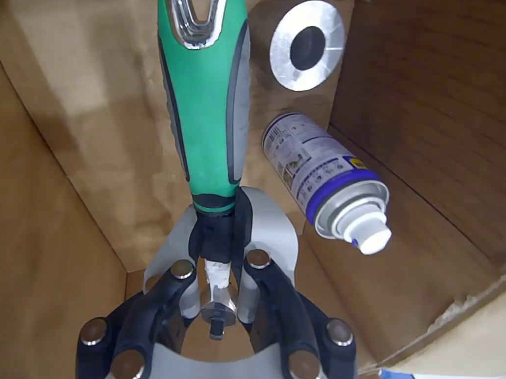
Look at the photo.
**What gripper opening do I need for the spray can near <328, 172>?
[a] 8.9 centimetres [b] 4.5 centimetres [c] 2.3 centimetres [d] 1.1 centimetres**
[b]

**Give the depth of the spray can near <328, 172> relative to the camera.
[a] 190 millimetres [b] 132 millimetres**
[b]

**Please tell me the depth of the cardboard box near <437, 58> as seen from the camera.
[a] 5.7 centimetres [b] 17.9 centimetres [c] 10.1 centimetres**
[c]

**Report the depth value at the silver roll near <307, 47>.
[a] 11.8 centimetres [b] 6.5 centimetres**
[a]

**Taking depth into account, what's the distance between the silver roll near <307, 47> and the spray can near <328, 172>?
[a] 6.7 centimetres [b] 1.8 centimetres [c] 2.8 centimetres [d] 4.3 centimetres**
[a]

